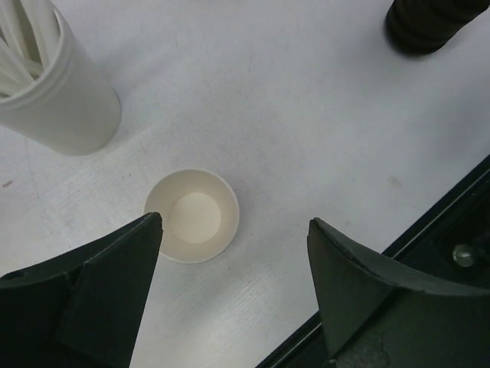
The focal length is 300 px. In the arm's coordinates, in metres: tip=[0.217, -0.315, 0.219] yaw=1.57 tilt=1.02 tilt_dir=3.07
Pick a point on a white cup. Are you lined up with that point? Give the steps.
White cup: at (69, 110)
Where the gripper would land if it went straight down: (221, 225)
Gap right in the image ≈ -0.140 m
Gap up in the image ≈ 0.098 m
Image right, in the arm's axes = (cos(yaw), sin(yaw)) = (cos(1.57), sin(1.57)) = (0.001, 1.000)
Image up, in the arm's axes = (-sin(yaw), cos(yaw)) = (-1.000, 0.001)
Move = gap right × image right + gap up × image up = -0.140 × (0.001, 1.000) + 0.098 × (-1.000, 0.001) = (-0.098, -0.140) m
New position = tip + move = (0.217, -0.315) + (-0.098, -0.140) = (0.119, -0.455) m
Distance to move = √((-0.098)² + (-0.140)²) = 0.171 m
Lined up (within 0.02 m)? 0.171 ≥ 0.02, so no
